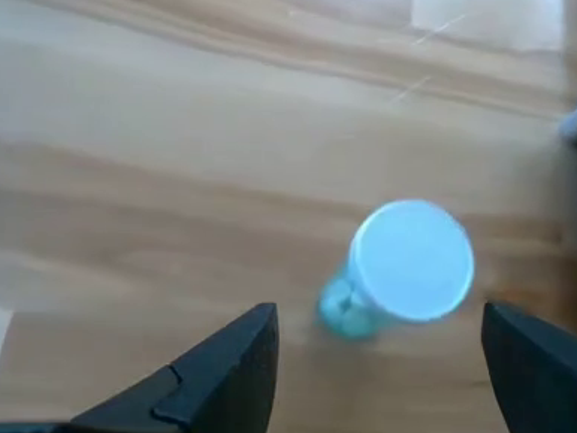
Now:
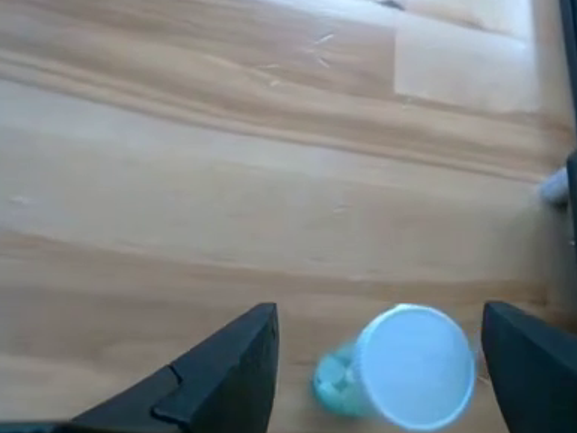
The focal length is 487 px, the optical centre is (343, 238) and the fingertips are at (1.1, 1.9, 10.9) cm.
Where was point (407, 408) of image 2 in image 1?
[404, 301]
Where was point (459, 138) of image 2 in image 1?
[477, 73]
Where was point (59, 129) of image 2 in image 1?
[78, 49]
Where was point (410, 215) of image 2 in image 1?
[423, 147]
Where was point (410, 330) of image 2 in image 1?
[411, 222]
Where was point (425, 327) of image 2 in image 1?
[426, 220]
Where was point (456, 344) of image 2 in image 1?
[456, 241]
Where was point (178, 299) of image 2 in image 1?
[190, 214]
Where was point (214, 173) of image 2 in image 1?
[229, 98]
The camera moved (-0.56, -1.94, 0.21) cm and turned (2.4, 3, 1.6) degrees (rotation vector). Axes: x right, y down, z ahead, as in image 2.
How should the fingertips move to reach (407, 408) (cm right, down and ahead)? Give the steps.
Same point in image 1: (404, 301)
Lens distortion: small
Corrected for the turn = (404, 301) rotated by (-2.4, -3, -1.6) degrees = (381, 320)
Shift in y = 320 - 408 = -88 px
Pixels from centre = 320 - 238 = 82 px
Depth = (focal length * move down - pixels from centre * move ahead) / shift = (487 * (-1.94) - 82 * 0.21) / (-88) = (-944.78 - 17.22) / (-88) = -962 / (-88) = 10.9 cm
Right of the camera = (x - centre x) * depth / focal length = (407 - 343) * 10.9 / 487 = 1.4 cm
Down from the camera = (y - centre y) * depth / focal length = (408 - 238) * 10.9 / 487 = 3.8 cm
Offset = (right, down, depth) - fingertips = (1.4, 3.8, 10.9) - (1.1, 1.9, 10.9) = (0.3, 1.9, 0.0) cm
If I closed now, would that point be between the fingertips? no
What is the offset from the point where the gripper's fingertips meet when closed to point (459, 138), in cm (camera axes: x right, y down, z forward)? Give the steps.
Same point in image 1: (477, 73)
Lens distortion: small
Corrected for the turn = (477, 73) rotated by (-2.4, -3, -1.6) degrees = (444, 94)
Shift in y = 94 - 138 = -44 px
Pixels from centre = 94 - 238 = -144 px
Depth = (focal length * move down - pixels from centre * move ahead) / shift = (487 * (-1.94) - (-144) * 0.21) / (-44) = (-944.78 - (-30.24)) / (-44) = -914.54 / (-44) = 20.8 cm
Right of the camera = (x - centre x) * depth / focal length = (459 - 343) * 20.8 / 487 = 5.0 cm
Down from the camera = (y - centre y) * depth / focal length = (138 - 238) * 20.8 / 487 = -4.3 cm
Offset = (right, down, depth) - fingertips = (5.0, -4.3, 20.8) - (1.1, 1.9, 10.9) = (3.9, -6.2, 9.9) cm
If I closed now, would that point be between the fingertips? no
